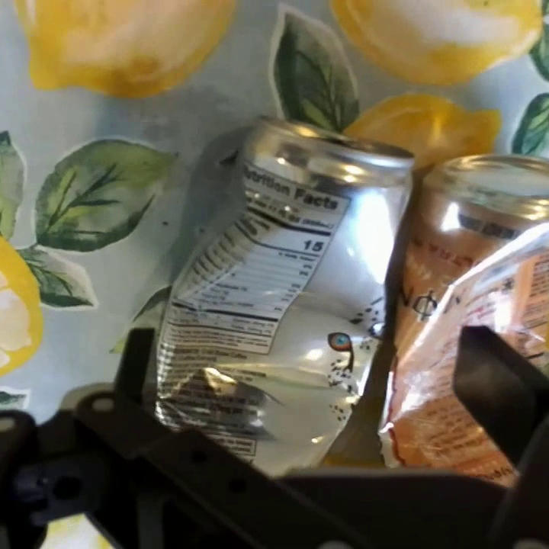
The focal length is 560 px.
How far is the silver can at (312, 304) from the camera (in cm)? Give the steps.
Physical size ≈ 7.7 cm
Edges: (185, 262), (382, 327)
Apparent size = √((382 - 185)² + (327 - 262)²) = 207 px
Distance from the camera = focal length · physical size / apparent size = 560 · 7.7 / 207 = 20.8 cm
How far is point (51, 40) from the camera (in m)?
0.186
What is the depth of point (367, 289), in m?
0.192
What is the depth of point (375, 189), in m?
0.172
